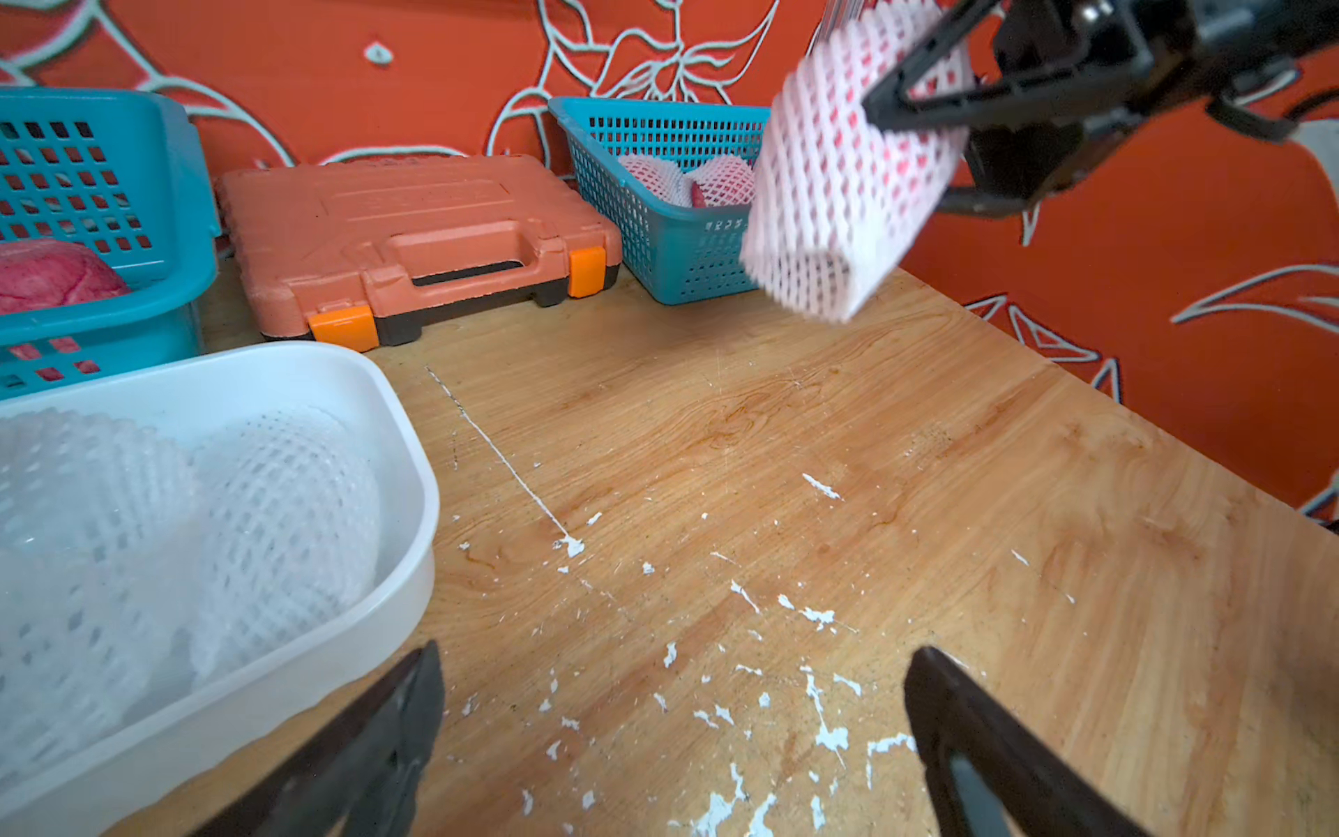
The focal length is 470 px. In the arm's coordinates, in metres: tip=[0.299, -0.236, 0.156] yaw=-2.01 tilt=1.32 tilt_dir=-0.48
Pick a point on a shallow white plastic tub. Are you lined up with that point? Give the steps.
Shallow white plastic tub: at (192, 396)
Where the gripper would land if lowered vertically: (618, 819)
Error right in the picture ≈ -0.224 m
Error up in the picture ≈ 0.133 m
Picture right, in the arm's axes = (cos(yaw), sin(yaw)) = (cos(-2.01), sin(-2.01)) = (-0.425, -0.905)
Picture up, in the arm's axes = (-sin(yaw), cos(yaw)) = (0.905, -0.425)
Move = error right * picture right + error up * picture up = -0.224 * (-0.425, -0.905) + 0.133 * (0.905, -0.425) = (0.216, 0.146) m
Target = tip + move = (0.299, -0.236) + (0.216, 0.146) = (0.515, -0.090) m
Distance to move = sqrt(0.216^2 + 0.146^2) = 0.261 m
Lined up (within 0.02 m)? 0.261 >= 0.02, so no
